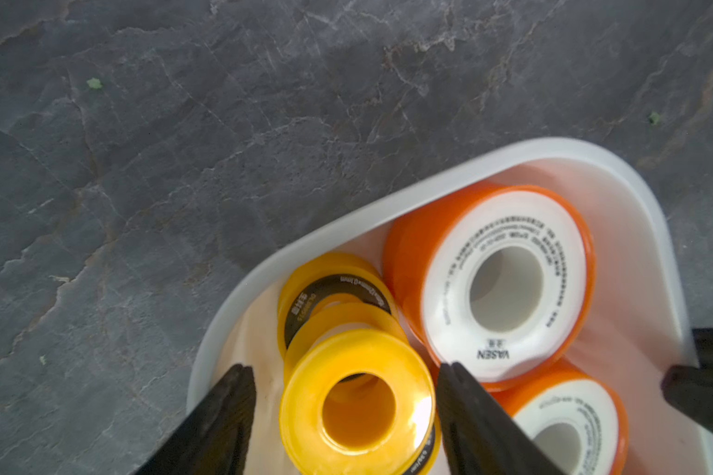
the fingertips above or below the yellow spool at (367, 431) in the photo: above
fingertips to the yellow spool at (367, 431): 1.5 centimeters
